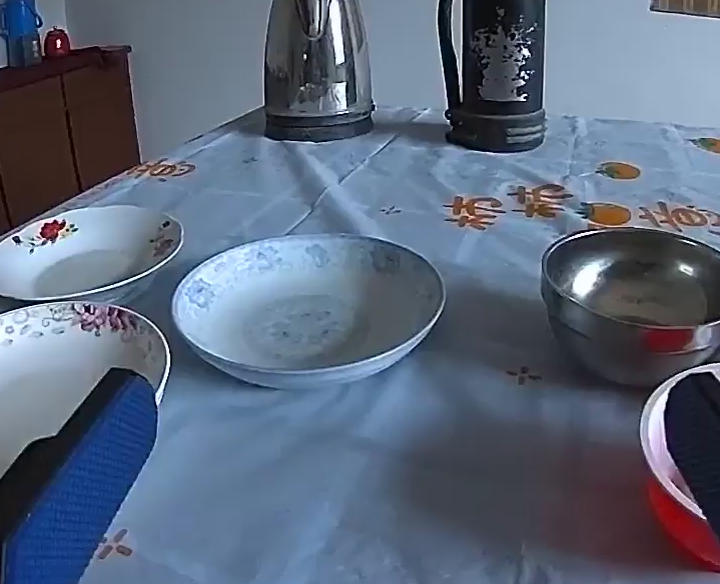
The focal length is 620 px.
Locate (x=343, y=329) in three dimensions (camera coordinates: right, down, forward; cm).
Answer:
(-1.1, 2.5, 40.5)

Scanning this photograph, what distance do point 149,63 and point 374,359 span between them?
2.56 m

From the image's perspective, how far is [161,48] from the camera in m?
2.41

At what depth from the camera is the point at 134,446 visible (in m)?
0.11

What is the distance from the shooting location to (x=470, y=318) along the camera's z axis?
418mm

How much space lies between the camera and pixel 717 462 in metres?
0.09

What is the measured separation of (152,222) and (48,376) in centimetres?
20.5

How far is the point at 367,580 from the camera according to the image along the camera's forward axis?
242 mm

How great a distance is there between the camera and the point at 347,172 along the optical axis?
2.290 feet

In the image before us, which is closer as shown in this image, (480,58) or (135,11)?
(480,58)

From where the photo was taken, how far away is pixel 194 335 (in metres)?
0.38

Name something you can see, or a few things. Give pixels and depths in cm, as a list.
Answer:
- red-flowered plate (81,259): 50.7 cm
- pink-flowered plate (43,390): 34.9 cm
- blue-patterned plate (307,308): 42.9 cm
- steel kettle (318,54): 78.9 cm
- steel bowl (644,300): 36.6 cm
- black thermos (499,24): 67.8 cm

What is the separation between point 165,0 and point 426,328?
2456mm

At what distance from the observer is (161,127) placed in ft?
8.54

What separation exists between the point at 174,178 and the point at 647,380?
57.7cm

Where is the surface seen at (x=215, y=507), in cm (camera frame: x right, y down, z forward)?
(-7.0, 10.5, 27.9)

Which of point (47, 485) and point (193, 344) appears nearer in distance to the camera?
point (47, 485)
